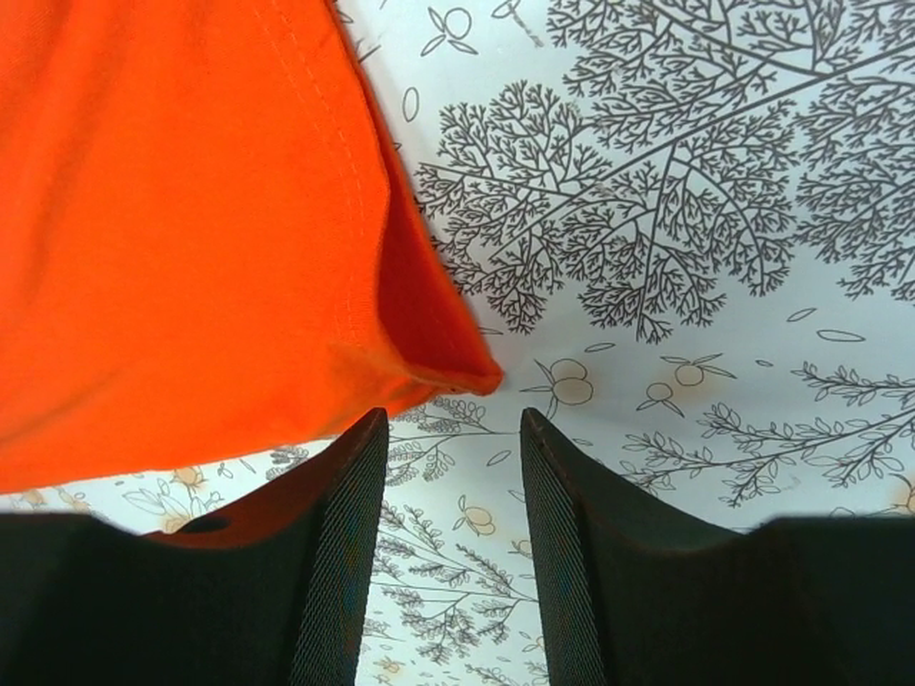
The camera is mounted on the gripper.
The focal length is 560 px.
Question: How far ahead of the fingertips, along the approach axis, is the orange cloth near 223,282? Measure in mm.
Answer: Approximately 46 millimetres.

Question: Does aligning the hand with the orange cloth near 223,282 involve moving right? True or false?
Answer: False

